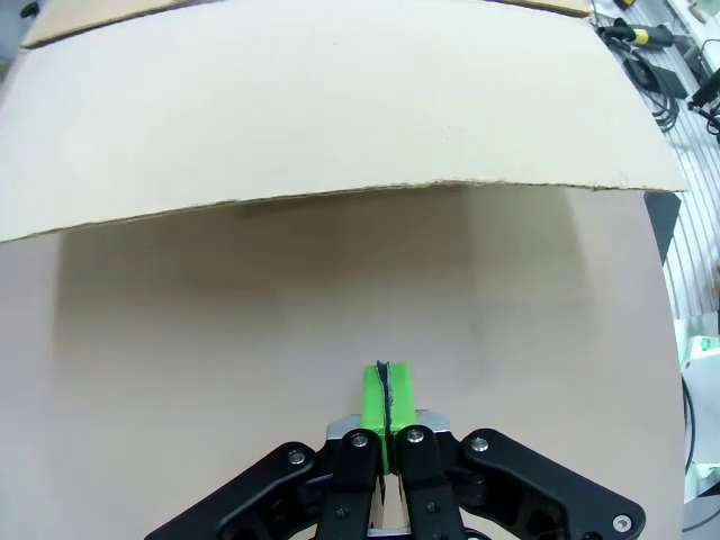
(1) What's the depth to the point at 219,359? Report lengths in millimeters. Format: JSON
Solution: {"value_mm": 216}
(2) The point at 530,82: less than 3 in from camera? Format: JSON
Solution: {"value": false}
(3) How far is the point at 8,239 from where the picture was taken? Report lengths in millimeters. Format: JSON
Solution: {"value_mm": 116}
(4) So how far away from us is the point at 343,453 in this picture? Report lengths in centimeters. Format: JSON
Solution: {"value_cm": 10.1}
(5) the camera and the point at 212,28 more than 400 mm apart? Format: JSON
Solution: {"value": false}
